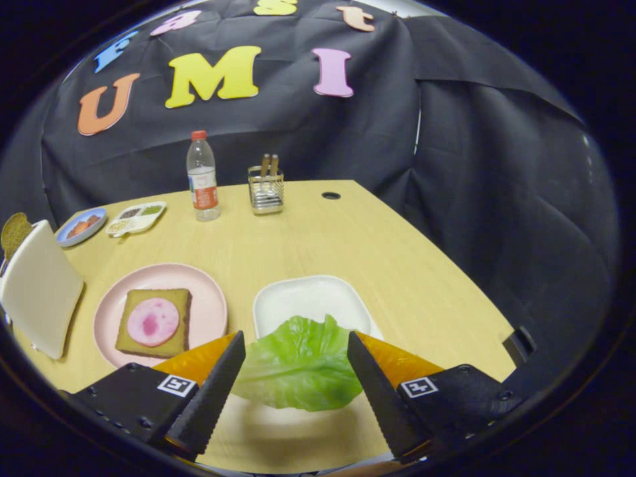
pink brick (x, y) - no pink brick in view
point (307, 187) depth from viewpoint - 28.2 inches
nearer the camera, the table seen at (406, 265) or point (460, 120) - the table seen at (406, 265)
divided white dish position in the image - (136, 218)
